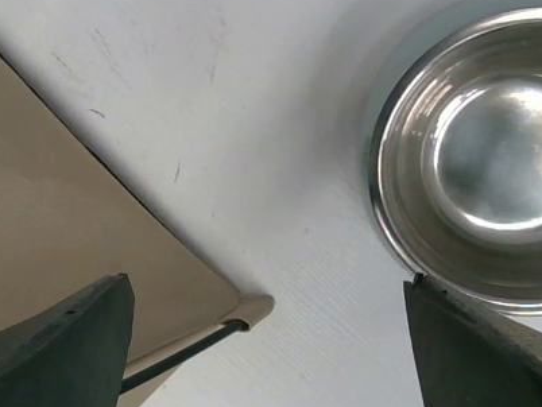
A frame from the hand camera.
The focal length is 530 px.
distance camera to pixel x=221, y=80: 31.5 cm.
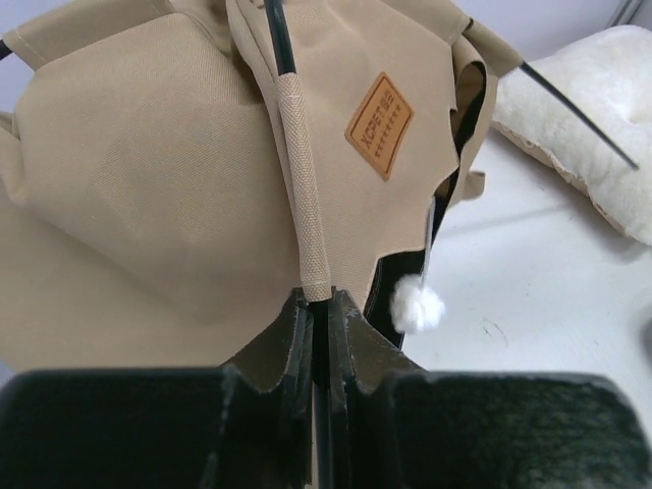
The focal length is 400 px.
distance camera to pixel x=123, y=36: 18.9 cm.
